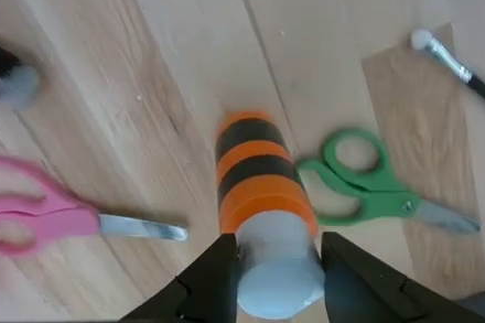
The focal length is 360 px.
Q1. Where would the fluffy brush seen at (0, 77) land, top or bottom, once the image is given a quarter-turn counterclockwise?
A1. bottom

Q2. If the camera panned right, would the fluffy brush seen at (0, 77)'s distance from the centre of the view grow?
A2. yes

